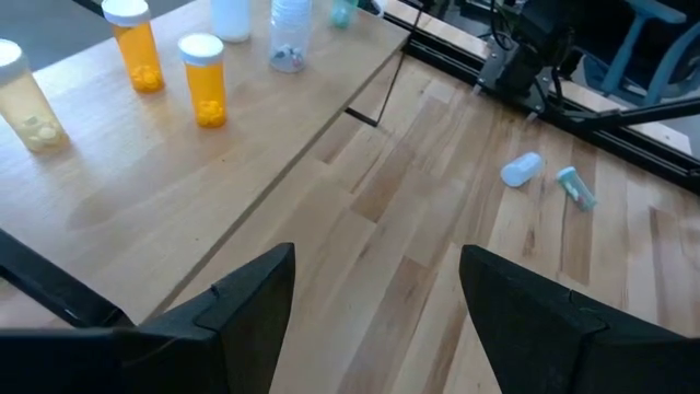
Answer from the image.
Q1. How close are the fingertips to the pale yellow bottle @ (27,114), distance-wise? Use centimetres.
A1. About 22.7 cm.

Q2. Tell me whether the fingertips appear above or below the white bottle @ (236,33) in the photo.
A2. Below.

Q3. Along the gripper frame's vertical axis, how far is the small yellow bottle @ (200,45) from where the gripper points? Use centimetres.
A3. Up 7.1 cm.

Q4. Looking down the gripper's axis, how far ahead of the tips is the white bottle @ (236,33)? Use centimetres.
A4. About 25.7 cm.

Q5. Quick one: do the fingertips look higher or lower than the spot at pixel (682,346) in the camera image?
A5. Higher.

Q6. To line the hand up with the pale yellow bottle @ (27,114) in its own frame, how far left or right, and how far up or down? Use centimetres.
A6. Left 19.7 cm and up 3.3 cm.

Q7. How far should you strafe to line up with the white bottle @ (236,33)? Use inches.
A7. Left 4.6 in.

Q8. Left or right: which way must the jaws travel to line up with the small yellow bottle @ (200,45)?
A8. Left.

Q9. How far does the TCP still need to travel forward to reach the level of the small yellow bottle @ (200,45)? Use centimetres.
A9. About 14.1 cm.

